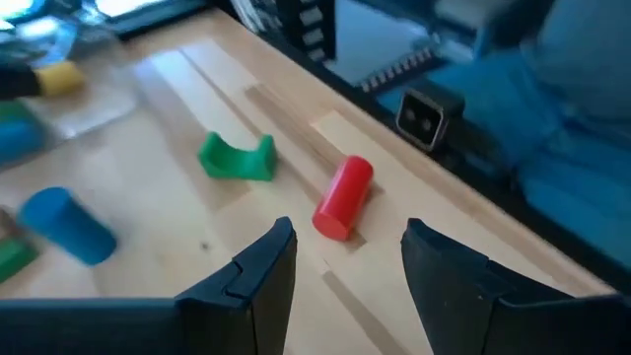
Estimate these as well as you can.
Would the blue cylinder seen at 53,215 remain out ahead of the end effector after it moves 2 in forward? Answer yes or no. Yes.
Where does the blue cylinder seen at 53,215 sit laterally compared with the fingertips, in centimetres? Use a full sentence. To line the gripper up with the blue cylinder seen at 53,215, it needs to move 17.7 cm left.
